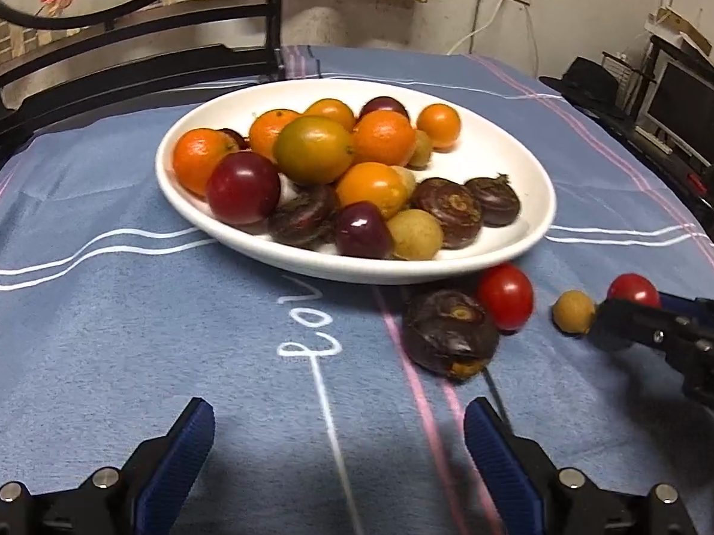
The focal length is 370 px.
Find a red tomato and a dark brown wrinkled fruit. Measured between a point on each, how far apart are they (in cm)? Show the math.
Red tomato: at (504, 293), depth ≈ 15.2 cm
Dark brown wrinkled fruit: at (451, 336), depth ≈ 13.6 cm
Gap in the image plane ≈ 3.5 cm
Depth gap = 15.2 − 13.6 = 1.6 cm
Distance = √(gap in the image plane² + depth gap²) = √(3.5² + 1.6²) = 3.8 cm
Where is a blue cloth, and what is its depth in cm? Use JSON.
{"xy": [81, 311], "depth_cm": 15.2}
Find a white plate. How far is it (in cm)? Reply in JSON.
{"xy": [487, 149], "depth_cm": 25.8}
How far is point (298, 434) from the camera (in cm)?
12.9
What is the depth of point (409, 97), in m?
0.288
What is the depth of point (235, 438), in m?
0.126
